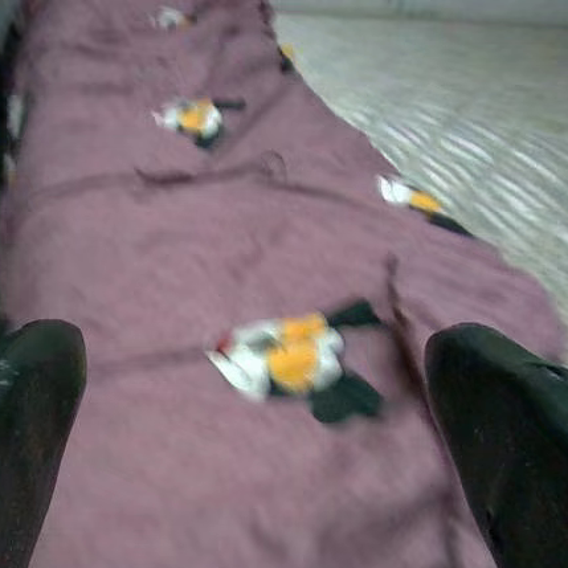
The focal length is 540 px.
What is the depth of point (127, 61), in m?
0.856
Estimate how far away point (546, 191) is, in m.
0.691
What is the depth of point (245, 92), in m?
0.790
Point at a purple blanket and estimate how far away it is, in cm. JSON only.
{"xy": [213, 513], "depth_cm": 29.0}
